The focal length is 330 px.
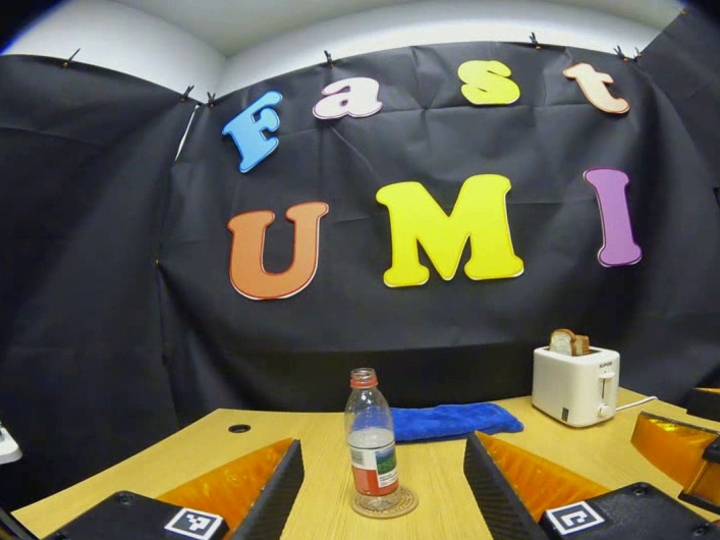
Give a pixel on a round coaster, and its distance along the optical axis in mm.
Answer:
[388, 508], 291 mm

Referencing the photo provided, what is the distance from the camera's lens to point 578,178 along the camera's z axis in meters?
0.74

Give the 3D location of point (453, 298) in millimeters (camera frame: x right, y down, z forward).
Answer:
(219, 72, 737)

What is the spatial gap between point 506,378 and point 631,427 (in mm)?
341

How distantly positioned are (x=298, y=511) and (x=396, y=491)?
13.2 centimetres

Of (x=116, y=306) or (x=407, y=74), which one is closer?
(x=116, y=306)

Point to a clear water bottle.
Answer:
(369, 440)

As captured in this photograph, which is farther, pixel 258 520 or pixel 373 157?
pixel 373 157

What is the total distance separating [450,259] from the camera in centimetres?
75.7

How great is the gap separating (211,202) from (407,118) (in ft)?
2.12

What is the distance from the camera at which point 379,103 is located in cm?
89.3

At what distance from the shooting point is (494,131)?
0.81 metres

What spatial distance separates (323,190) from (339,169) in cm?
8.1

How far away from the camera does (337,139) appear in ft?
2.96

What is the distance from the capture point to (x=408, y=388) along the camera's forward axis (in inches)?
27.82

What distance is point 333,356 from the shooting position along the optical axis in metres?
0.75

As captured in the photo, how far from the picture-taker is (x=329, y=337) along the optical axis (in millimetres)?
761

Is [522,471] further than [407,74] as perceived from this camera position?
No

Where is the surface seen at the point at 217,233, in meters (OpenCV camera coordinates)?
(-0.416, -0.129, 0.888)
